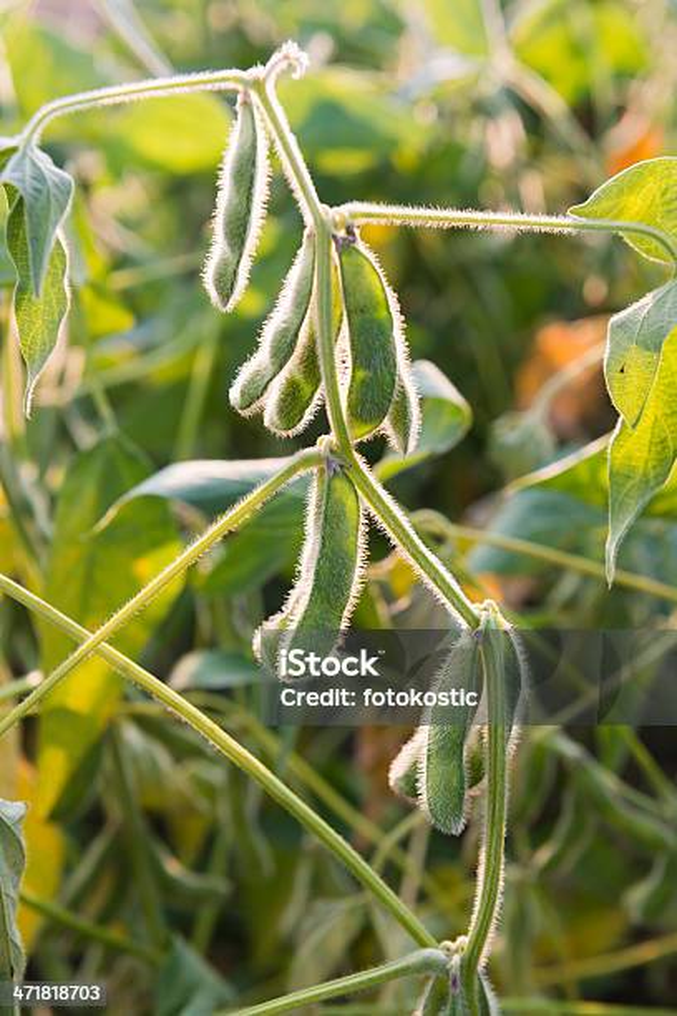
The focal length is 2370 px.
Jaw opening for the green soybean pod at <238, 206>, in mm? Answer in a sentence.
The true width of the green soybean pod at <238, 206> is 10 millimetres.

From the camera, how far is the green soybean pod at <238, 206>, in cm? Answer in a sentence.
From where the picture was taken, the green soybean pod at <238, 206> is about 46.7 centimetres away.

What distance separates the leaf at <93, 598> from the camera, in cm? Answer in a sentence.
The leaf at <93, 598> appears at a camera distance of 59.7 centimetres.

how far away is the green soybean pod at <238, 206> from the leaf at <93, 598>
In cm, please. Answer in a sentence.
Measured in 3D, the distance from the leaf at <93, 598> to the green soybean pod at <238, 206> is 15.9 centimetres.

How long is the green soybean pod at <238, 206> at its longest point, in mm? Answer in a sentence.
Measured end to end, the green soybean pod at <238, 206> is approximately 43 millimetres.

